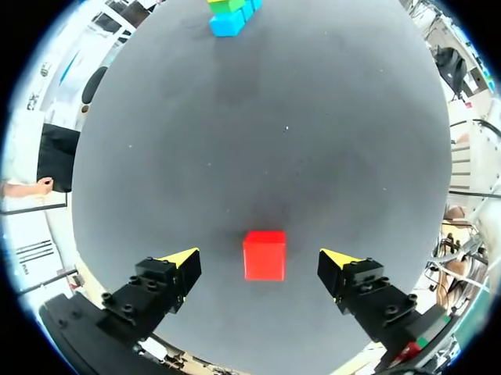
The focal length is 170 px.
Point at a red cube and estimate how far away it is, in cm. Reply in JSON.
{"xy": [263, 246], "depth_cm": 10.9}
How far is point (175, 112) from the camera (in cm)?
14.7
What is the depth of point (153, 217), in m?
0.15
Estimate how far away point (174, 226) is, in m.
0.15
